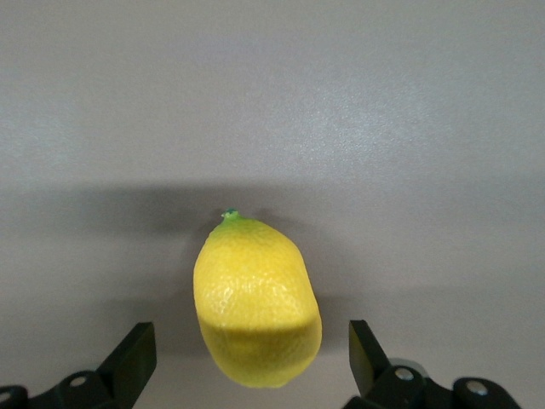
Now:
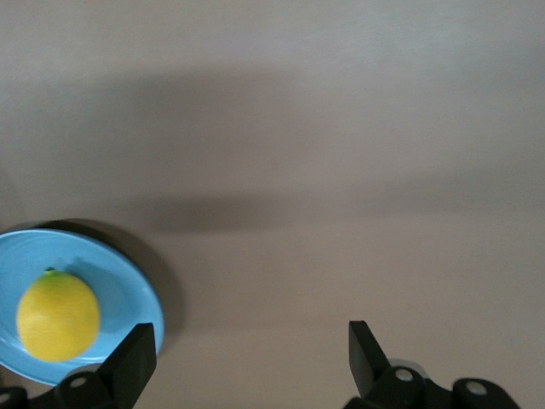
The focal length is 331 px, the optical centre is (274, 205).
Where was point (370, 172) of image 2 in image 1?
[116, 158]
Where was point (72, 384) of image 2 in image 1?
on the gripper
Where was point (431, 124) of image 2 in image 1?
[198, 86]
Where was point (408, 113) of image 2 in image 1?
[161, 68]
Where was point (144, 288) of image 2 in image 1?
out of view
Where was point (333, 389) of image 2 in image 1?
out of view
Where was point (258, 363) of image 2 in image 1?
out of view
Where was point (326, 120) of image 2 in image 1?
[40, 73]
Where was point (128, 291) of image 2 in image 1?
out of view
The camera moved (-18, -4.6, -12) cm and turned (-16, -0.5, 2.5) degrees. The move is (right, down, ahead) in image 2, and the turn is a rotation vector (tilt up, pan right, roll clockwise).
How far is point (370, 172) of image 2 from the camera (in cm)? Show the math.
Same point in image 1: (116, 158)
Lens distortion: small
With the camera's turn undone = (116, 158) rotated by (16, 0.5, -2.5) degrees = (103, 65)
Shift in x = 103 - 370 = -267 px
Pixels from centre = 103 - 274 = -171 px
Depth = (focal length * move right - pixels from centre * move ahead) / shift = (331 * (-18) - (-171) * (-12)) / (-267) = (-5958 - 2052) / (-267) = -8010 / (-267) = 30.0 cm
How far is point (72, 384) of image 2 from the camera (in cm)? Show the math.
Same point in image 1: it moves with the camera, so can't triangulate
Depth by eye ~ 10.0 cm
